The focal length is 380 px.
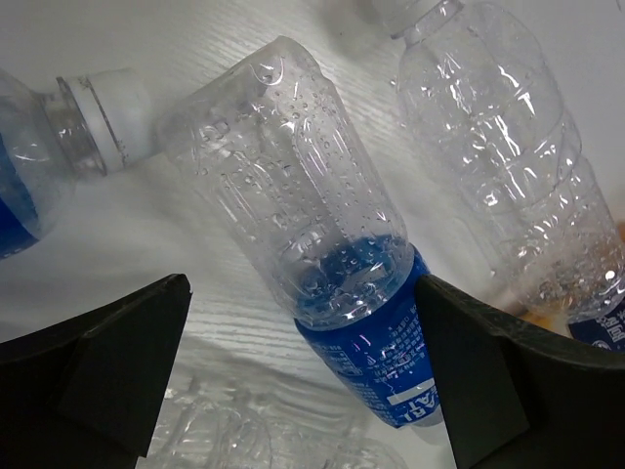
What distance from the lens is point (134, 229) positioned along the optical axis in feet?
0.520

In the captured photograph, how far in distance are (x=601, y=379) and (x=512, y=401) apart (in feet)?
0.090

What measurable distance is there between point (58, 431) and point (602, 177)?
34.1 cm

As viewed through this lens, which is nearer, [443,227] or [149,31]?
[149,31]

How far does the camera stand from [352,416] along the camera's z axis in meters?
0.231

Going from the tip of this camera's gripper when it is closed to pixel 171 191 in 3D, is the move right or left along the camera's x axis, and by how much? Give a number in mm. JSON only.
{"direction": "left", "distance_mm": 55}

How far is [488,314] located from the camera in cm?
10.0

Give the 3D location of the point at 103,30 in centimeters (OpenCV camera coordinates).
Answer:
(-7.8, -7.7, 13.9)

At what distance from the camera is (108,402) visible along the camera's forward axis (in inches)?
3.71

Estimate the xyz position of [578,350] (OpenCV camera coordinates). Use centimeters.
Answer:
(5.2, 2.2, 7.5)

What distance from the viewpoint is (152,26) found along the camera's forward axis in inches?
5.70

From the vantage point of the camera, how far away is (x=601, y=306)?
22.9 cm

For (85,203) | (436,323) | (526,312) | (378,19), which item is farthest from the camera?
(526,312)

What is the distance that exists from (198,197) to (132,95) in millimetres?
54

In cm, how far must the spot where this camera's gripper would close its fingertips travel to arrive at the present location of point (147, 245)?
6.8

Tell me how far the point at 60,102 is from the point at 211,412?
0.500 feet

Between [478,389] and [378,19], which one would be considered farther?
[378,19]

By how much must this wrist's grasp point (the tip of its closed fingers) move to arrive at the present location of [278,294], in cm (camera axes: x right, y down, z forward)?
(-1.2, 1.0, 3.3)

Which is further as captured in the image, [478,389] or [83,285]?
[83,285]

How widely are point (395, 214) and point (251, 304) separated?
0.090m

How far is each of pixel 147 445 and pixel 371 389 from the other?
0.282 feet

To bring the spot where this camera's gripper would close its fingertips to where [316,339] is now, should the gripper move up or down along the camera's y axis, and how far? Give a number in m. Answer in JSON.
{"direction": "down", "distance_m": 0.025}

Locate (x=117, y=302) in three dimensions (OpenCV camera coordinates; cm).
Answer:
(-5.8, 1.8, 11.1)

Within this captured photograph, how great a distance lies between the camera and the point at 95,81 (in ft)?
0.384

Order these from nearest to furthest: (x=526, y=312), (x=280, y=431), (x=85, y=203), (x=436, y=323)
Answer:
1. (x=436, y=323)
2. (x=85, y=203)
3. (x=280, y=431)
4. (x=526, y=312)

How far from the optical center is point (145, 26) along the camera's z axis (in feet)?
0.471

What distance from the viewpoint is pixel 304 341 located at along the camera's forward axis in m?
0.205
